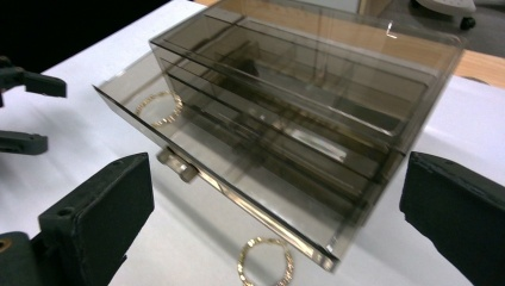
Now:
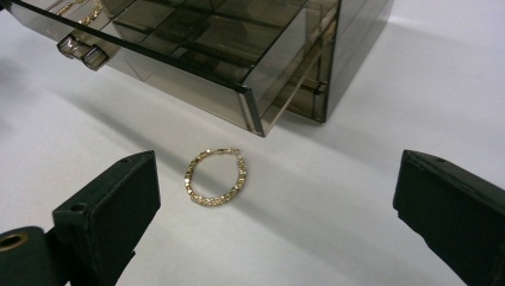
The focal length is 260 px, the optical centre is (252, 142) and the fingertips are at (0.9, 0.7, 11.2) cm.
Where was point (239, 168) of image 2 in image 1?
[286, 261]
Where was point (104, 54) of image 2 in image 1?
[195, 169]
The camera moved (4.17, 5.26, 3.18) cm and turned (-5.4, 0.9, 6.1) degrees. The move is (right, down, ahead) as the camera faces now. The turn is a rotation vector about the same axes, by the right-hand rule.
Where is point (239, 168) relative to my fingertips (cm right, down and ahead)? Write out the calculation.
Match in image 1: (286, 261)
Lens distortion: small
Corrected for the turn = (286, 261) rotated by (5.4, -0.9, -6.1) degrees = (291, 228)
Parallax in y = 228 - 168 = 60 px
Pixels from centre = 228 - 142 = 86 px
Depth = (focal length · move down - pixels from centre · move ahead) / parallax = (260 · 5.26 - 86 · 3.18) / 60 = (1367.6 - 273.48) / 60 = 1094.12 / 60 = 18.2 cm
Right of the camera = (x - centre x) · depth / focal length = (239 - 252) · 18.2 / 260 = -0.9 cm
Down from the camera = (y - centre y) · depth / focal length = (168 - 142) · 18.2 / 260 = 1.8 cm
From the fingertips = (right, down, depth) - fingertips = (-0.9, 1.8, 18.2) - (0.9, 0.7, 11.2) = (-1.8, 1.1, 7.0) cm
Would the fingertips close on that exact spot? no
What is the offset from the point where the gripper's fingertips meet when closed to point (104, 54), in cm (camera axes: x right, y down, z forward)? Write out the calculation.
Match in image 1: (195, 169)
Lens distortion: small
Corrected for the turn = (195, 169) rotated by (5.4, -0.9, -6.1) degrees = (193, 151)
Parallax in y = 151 - 54 = 97 px
Pixels from centre = 151 - 142 = 9 px
Depth = (focal length · move down - pixels from centre · move ahead) / parallax = (260 · 5.26 - 9 · 3.18) / 97 = (1367.6 - 28.62) / 97 = 1338.98 / 97 = 13.8 cm
Right of the camera = (x - centre x) · depth / focal length = (104 - 252) · 13.8 / 260 = -7.9 cm
Down from the camera = (y - centre y) · depth / focal length = (54 - 142) · 13.8 / 260 = -4.7 cm
From the fingertips = (right, down, depth) - fingertips = (-7.9, -4.7, 13.8) - (0.9, 0.7, 11.2) = (-8.8, -5.4, 2.6) cm
Would the fingertips close on that exact spot? no
